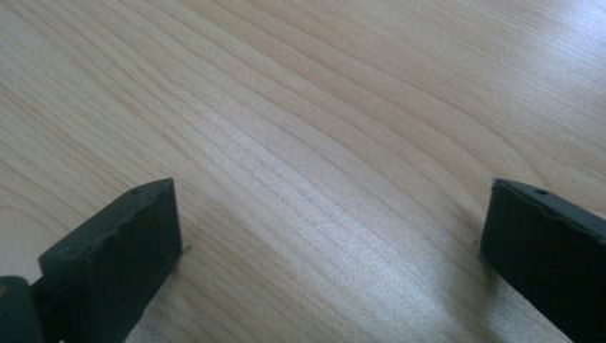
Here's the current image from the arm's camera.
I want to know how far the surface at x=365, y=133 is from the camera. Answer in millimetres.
Approximately 115 millimetres
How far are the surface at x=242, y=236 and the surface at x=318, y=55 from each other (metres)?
Approximately 0.083 metres
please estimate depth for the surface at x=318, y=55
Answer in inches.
Approximately 5.2 inches
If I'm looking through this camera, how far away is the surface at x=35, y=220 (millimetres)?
Approximately 101 millimetres
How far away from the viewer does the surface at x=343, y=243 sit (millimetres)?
Approximately 97 millimetres
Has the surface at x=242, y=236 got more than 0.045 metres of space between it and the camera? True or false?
True
